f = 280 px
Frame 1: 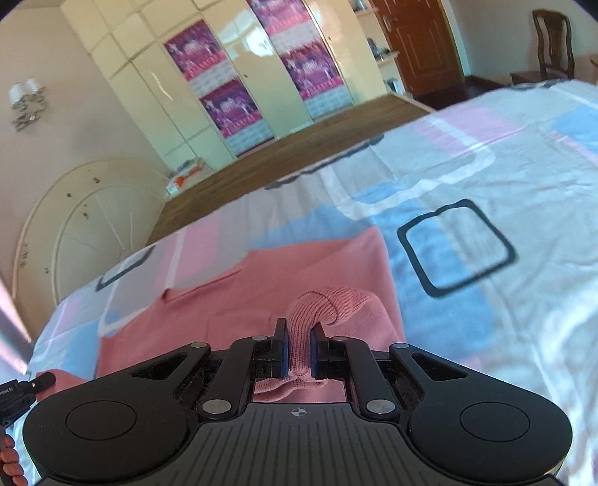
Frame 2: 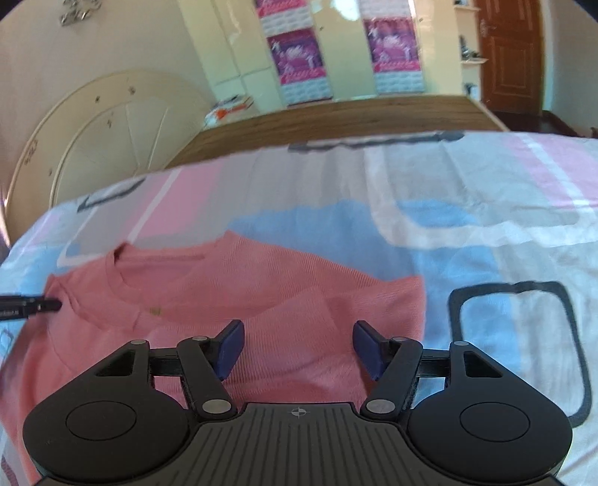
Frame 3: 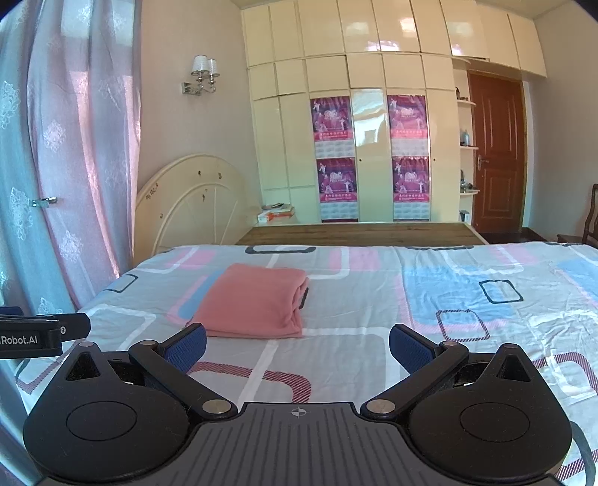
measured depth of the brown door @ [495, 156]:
2.61 m.
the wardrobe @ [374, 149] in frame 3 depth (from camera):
2.51 m.
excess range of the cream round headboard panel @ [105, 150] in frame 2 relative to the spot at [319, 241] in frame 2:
0.86 m.
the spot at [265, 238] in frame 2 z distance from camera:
0.25 m.
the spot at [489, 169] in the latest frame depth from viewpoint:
2.68 m.
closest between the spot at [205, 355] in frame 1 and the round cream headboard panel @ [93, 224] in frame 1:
The spot at [205, 355] in frame 1.
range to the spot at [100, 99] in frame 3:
0.70 m.
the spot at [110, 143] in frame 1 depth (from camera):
1.58 m.
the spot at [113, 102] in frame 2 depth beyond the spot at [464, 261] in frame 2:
0.90 m.
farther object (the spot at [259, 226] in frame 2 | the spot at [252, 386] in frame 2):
The spot at [259, 226] in frame 2.
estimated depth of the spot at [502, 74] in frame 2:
1.70 m.
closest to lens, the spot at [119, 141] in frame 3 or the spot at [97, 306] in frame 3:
The spot at [97, 306] in frame 3.
